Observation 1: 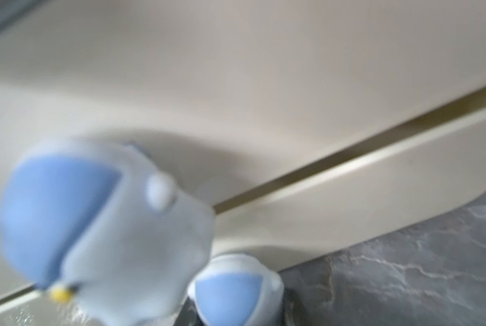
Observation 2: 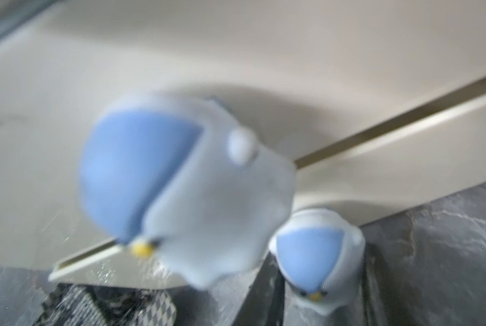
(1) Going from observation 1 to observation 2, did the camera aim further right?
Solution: No
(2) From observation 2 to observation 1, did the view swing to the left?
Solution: No
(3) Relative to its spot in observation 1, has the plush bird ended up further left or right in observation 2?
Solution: Right
